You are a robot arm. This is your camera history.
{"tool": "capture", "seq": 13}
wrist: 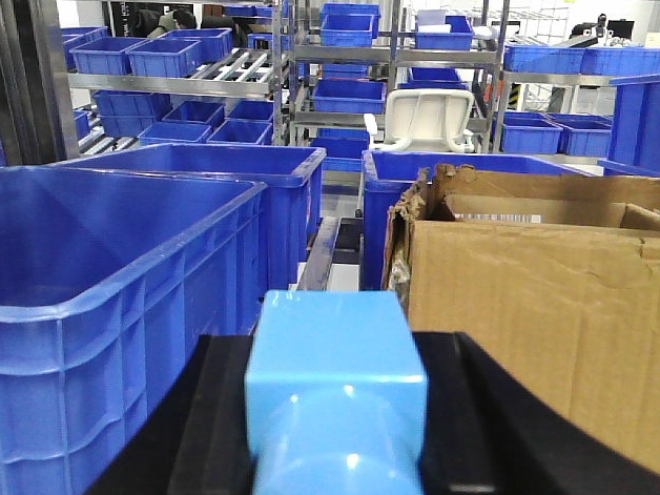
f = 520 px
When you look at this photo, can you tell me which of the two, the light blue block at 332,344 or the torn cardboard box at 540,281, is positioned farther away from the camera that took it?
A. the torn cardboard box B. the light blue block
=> A
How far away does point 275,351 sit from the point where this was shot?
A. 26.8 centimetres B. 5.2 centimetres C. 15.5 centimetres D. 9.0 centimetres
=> D
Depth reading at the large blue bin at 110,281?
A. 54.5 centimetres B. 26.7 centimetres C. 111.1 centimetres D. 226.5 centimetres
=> B
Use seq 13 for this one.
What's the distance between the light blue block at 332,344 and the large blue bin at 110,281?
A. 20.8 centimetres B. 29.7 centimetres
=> A
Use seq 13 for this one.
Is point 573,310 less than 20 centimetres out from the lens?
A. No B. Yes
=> A
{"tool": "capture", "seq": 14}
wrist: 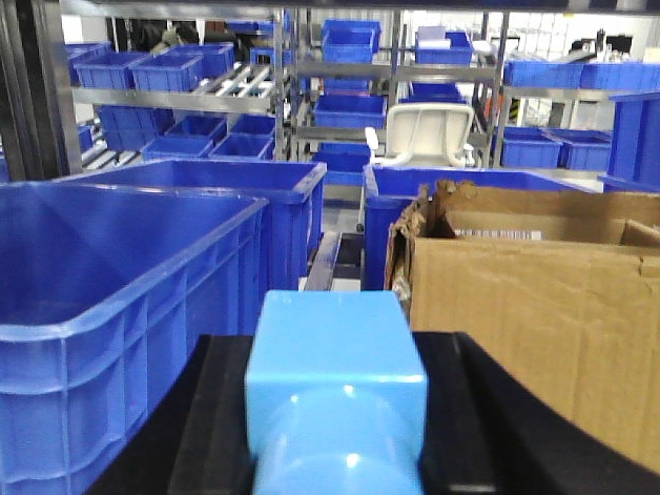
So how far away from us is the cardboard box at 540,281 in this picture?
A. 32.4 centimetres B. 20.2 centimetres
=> A
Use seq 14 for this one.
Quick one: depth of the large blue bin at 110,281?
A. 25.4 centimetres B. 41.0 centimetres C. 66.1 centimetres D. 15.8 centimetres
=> C
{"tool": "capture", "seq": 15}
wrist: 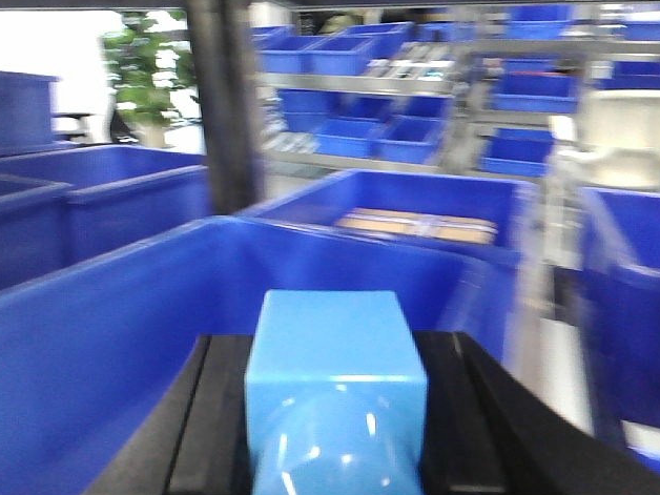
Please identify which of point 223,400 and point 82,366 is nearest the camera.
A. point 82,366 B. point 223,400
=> B
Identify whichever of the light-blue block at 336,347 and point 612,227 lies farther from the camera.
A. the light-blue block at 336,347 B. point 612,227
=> B
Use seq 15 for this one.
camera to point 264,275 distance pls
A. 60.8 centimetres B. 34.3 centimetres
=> A
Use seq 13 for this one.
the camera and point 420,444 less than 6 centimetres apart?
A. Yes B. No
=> B
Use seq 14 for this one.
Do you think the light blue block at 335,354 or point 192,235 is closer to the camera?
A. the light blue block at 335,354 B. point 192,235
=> A
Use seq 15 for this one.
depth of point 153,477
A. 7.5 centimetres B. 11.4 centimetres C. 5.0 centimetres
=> A
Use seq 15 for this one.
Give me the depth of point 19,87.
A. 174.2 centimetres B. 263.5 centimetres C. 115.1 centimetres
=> C
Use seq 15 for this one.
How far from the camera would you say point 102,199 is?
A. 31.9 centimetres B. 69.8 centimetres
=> B
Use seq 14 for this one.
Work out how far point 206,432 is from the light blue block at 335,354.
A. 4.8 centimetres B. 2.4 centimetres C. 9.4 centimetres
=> B
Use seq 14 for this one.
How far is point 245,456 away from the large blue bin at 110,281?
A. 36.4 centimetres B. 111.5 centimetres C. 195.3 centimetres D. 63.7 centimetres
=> D
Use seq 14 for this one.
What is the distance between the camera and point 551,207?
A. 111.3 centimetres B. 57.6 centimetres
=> B
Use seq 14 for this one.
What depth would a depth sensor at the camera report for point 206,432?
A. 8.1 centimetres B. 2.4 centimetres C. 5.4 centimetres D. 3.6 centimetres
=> A
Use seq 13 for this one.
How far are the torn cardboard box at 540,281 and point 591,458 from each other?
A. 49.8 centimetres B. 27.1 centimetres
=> B
